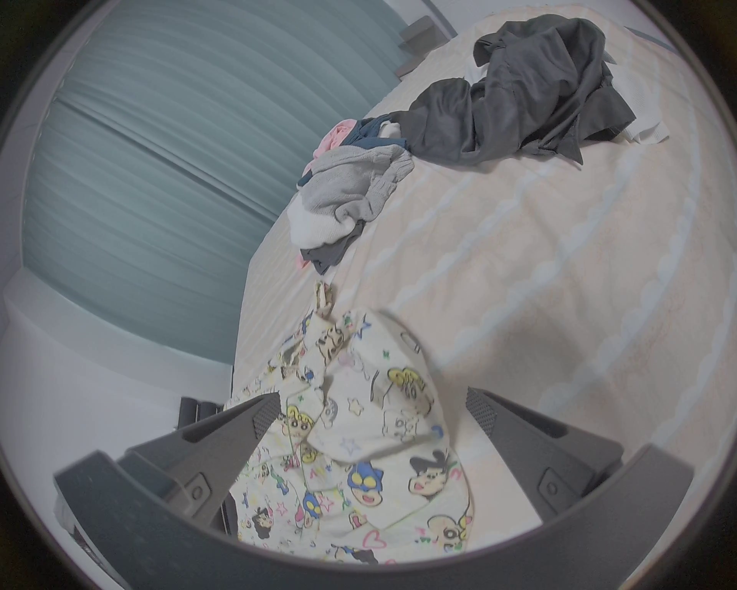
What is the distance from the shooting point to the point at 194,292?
1283 mm

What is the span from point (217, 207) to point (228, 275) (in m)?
0.532

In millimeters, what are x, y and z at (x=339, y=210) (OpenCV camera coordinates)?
(-48, -137, 307)

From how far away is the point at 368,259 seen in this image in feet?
0.940

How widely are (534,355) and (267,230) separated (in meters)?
1.514

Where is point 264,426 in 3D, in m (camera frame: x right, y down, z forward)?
(-0.047, 0.059, 0.073)

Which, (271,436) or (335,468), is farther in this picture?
(271,436)

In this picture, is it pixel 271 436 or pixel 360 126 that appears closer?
pixel 271 436

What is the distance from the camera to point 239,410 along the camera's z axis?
0.061 metres

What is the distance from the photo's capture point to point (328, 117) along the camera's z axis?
972 mm

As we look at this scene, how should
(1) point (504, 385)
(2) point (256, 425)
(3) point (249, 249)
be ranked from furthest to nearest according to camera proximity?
(3) point (249, 249) > (1) point (504, 385) > (2) point (256, 425)

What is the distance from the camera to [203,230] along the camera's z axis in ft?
3.524

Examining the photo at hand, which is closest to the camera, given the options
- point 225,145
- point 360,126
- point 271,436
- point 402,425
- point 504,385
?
point 504,385

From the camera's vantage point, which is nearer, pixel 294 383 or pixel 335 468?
pixel 335 468

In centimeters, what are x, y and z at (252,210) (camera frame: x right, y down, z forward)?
(-78.0, -56.3, 114.6)

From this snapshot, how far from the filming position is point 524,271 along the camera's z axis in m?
0.138

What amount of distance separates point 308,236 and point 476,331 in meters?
0.288

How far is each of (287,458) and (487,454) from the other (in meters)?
0.260

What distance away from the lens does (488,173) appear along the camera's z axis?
0.189 metres

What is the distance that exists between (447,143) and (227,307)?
1867 mm

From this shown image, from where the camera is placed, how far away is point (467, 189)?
8.17 inches

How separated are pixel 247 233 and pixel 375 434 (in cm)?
148.0

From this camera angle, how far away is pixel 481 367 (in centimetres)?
13.8
